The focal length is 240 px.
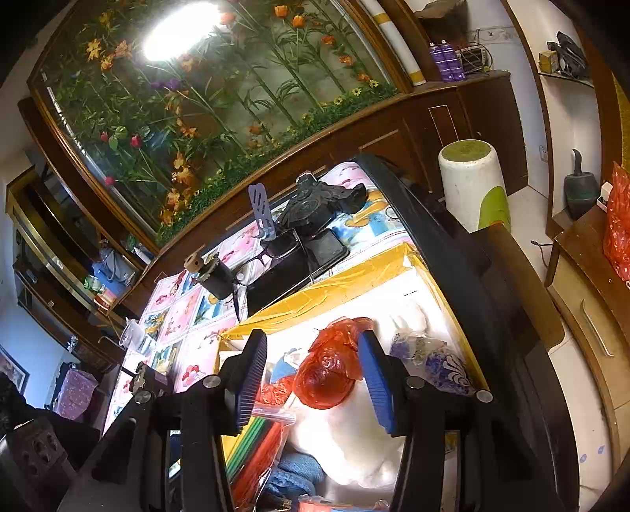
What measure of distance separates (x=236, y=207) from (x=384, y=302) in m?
1.212

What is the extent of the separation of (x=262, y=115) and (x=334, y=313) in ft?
3.924

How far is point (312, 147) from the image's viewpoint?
1066 mm

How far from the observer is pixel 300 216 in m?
0.384

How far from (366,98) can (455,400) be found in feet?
4.194

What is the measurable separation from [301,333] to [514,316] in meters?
0.207

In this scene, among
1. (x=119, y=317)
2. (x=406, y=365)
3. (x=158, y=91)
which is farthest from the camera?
(x=119, y=317)

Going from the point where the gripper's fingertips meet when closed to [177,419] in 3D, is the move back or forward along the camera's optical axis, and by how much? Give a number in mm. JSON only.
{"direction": "back", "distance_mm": 67}

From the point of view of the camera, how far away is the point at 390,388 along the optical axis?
74 millimetres

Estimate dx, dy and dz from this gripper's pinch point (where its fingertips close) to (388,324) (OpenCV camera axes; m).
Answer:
(0.057, 0.002, 0.042)

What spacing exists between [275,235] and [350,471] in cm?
29.5

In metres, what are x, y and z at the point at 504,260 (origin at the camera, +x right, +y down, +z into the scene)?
(0.448, -0.026, 0.429)

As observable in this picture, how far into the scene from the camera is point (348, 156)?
1100 mm

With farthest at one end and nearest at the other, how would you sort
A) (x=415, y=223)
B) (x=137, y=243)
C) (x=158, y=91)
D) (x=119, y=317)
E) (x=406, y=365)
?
(x=119, y=317)
(x=137, y=243)
(x=158, y=91)
(x=415, y=223)
(x=406, y=365)

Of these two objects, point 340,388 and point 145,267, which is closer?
point 340,388

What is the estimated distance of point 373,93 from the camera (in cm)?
92.4

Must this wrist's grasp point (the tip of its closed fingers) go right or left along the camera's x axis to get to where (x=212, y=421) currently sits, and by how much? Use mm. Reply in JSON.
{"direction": "left", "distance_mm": 31}

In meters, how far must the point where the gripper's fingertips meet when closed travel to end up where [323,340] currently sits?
0.021

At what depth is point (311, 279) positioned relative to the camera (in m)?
0.305

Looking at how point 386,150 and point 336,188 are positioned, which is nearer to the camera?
point 336,188

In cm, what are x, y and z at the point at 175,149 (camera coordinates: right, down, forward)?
(-75.8, -68.6, 106.7)

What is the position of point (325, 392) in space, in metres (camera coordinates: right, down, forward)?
(0.009, 0.071, 0.130)

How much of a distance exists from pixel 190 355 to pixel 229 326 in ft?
0.323

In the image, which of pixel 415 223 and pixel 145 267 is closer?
pixel 415 223

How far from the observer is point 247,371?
8.5 centimetres

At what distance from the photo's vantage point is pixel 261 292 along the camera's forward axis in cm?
34.7

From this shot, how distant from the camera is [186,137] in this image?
1033 millimetres
